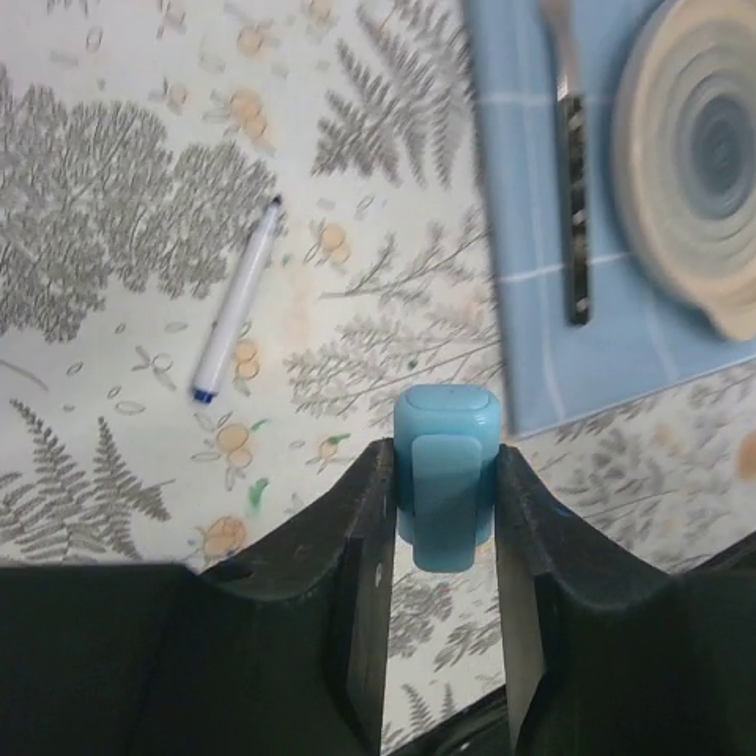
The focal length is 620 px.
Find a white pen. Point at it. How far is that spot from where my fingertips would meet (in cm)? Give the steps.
Where the fingertips would meet: at (445, 458), depth ≈ 14.9 cm
White pen: at (208, 377), depth ≈ 24.3 cm
Forward = object depth - fingertip depth = 24.3 - 14.9 = 9.4 cm
Right of the fingertips ≈ -9.4 cm
Down from the fingertips ≈ -2.1 cm
Straight-line distance = √(forward² + right² + down²) = √(9.4² + (-9.4)² + (-2.1)²) = 13.5 cm
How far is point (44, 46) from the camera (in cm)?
20.3
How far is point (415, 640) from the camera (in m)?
0.325
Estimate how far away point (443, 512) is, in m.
0.140
